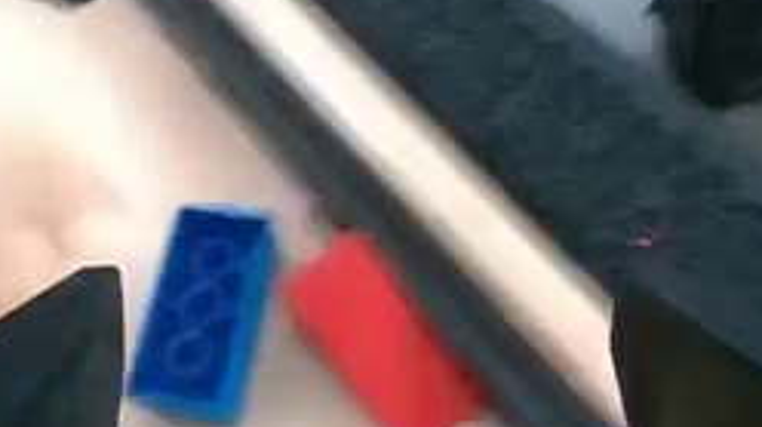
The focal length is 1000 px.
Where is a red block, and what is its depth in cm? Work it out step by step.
Pixel: (379, 342)
Opposite edges: (338, 380), (419, 315)
Apparent span = sqrt((419 - 338)^2 + (380 - 315)^2) = 104 px
Actual span ≈ 3.1 cm
Distance = focal length * actual span / apparent span = 1000 * 3.1 / 104 = 29.8 cm
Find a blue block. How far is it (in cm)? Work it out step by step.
Pixel: (201, 308)
Opposite edges: (177, 420), (234, 206)
Apparent span = sqrt((234 - 177)^2 + (420 - 206)^2) = 221 px
Actual span ≈ 6.8 cm
Distance = focal length * actual span / apparent span = 1000 * 6.8 / 221 = 30.8 cm
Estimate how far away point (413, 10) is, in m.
0.71
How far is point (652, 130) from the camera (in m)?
0.63
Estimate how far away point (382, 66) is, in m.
0.69
